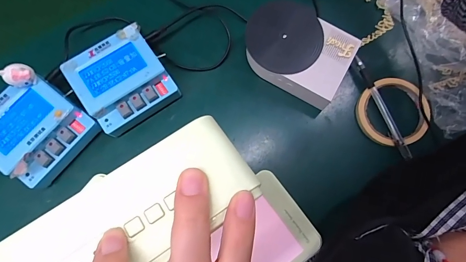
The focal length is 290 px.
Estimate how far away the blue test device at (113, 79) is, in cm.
36.7
